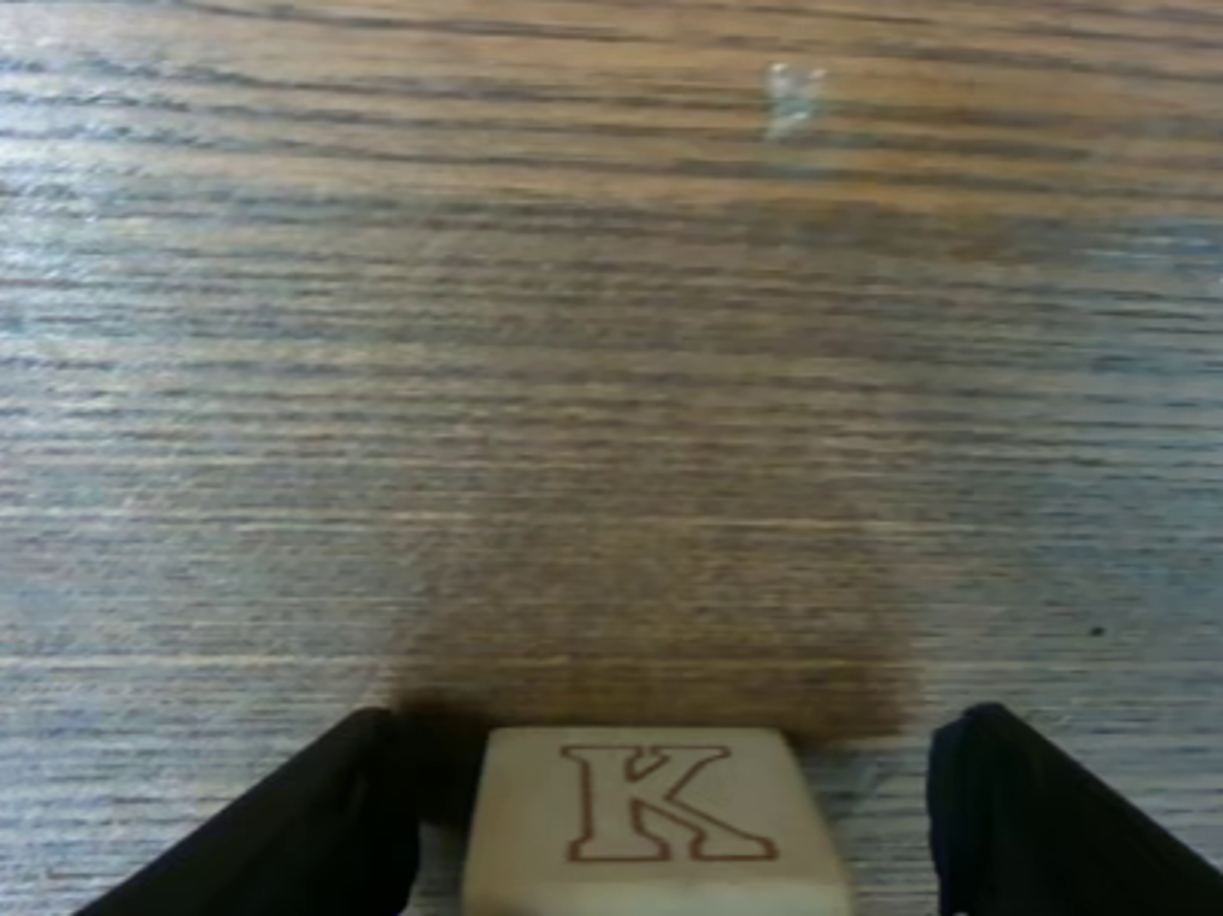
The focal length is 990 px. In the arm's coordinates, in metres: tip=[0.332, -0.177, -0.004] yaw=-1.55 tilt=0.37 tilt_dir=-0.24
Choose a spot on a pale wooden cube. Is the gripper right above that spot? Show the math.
Pale wooden cube: pixel (653, 853)
Going straight down, the gripper lands at: (675, 762)
Error right in the image ~ -0.003 m
Error up in the image ~ 0.000 m
Image right, in the arm's axes = (cos(yaw), sin(yaw)) = (cos(-1.55), sin(-1.55)) = (0.021, -1.000)
Image up, in the arm's axes = (-sin(yaw), cos(yaw)) = (1.000, 0.021)
Move = error right * image right + error up * image up = -0.003 * (0.021, -1.000) + 0.000 * (1.000, 0.021) = (0.000, 0.003) m
Goal = tip + move = (0.332, -0.177) + (0.000, 0.003) = (0.332, -0.174) m
Distance to move = sqrt(0.000**2 + 0.003**2) = 0.003 m
Lined up (within 0.02 m)? 0.003 < 0.02, so yes
